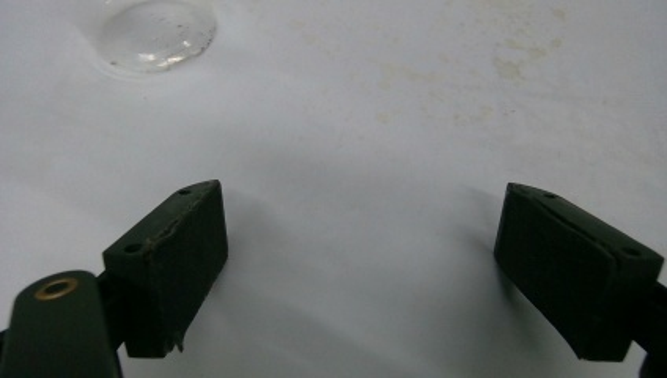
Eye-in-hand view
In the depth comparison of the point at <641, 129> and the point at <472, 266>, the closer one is the point at <472, 266>.
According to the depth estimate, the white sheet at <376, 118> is 12.4 cm from the camera.
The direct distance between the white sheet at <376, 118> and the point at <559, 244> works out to 7.2 cm.
